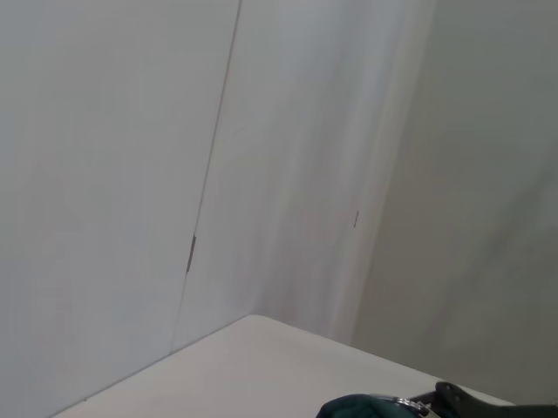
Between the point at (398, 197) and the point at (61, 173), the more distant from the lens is the point at (398, 197).
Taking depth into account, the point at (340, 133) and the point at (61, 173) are 66.7 cm apart.
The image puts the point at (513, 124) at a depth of 147.5 cm.
